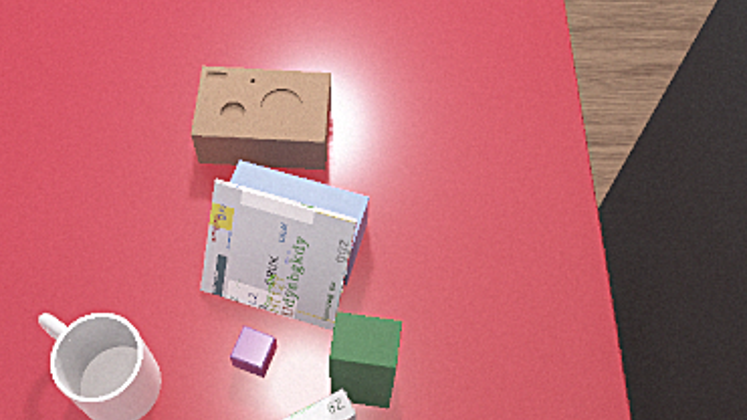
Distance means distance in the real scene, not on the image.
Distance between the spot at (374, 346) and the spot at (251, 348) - 5.2 inches
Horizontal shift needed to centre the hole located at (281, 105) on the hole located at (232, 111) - 1.7 inches
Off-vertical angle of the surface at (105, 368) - 90°
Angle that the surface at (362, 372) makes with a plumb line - 1°
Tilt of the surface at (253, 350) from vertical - 89°
